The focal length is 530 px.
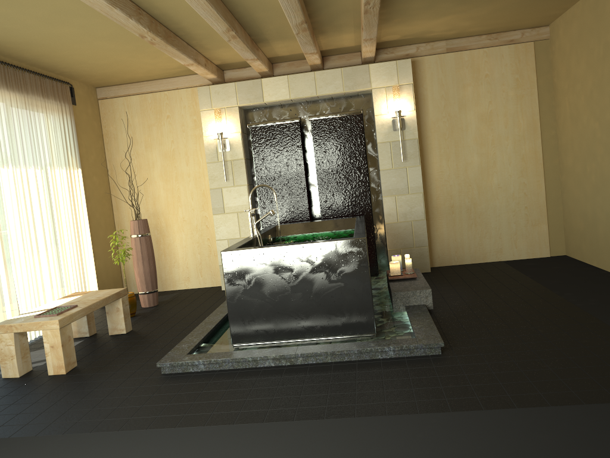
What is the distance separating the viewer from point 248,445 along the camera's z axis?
246cm

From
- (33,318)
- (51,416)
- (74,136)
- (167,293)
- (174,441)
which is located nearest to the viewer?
(174,441)

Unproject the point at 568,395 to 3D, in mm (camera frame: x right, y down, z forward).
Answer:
(1295, 860, 2602)

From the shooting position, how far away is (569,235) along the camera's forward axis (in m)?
6.05

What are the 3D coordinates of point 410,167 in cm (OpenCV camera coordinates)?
(120, -61, 601)

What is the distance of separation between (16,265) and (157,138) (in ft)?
8.11

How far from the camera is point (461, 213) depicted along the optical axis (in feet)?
20.7

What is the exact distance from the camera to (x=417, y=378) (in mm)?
3029

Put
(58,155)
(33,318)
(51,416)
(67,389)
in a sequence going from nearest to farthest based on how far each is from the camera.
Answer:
(51,416) → (67,389) → (33,318) → (58,155)

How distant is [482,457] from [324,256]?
1879 mm

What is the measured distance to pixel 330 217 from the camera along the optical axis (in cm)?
617

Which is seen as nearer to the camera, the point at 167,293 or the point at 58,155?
the point at 58,155

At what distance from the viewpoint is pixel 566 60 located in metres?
5.64

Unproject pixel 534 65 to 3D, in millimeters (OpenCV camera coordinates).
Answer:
(2647, -1785, 6089)

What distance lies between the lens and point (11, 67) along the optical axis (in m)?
4.99

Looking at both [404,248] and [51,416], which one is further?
[404,248]

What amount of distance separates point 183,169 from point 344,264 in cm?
351

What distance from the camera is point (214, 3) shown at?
3854 mm

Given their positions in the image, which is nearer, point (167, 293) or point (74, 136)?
point (74, 136)

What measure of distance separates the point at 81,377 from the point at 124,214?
133 inches

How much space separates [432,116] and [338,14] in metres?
2.02

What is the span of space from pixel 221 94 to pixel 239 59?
446 millimetres

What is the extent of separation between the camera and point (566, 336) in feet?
11.3
